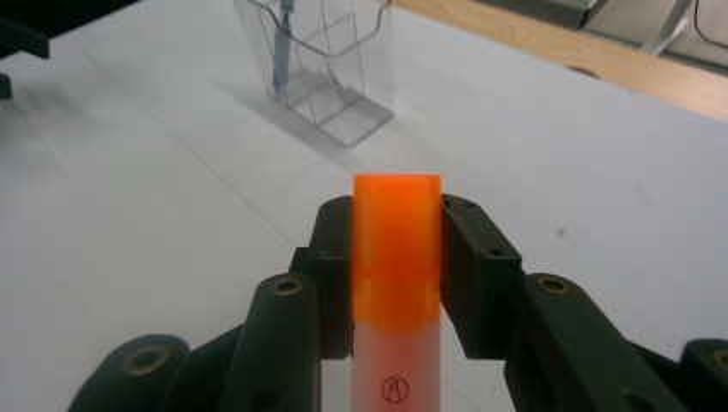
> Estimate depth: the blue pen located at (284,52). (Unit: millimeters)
287 millimeters
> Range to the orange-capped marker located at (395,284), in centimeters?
8 centimeters
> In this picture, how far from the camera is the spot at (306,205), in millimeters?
284 millimeters
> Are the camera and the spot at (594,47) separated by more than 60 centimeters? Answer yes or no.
no
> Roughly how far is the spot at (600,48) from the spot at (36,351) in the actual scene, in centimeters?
55 centimeters
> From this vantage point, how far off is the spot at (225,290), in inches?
10 inches
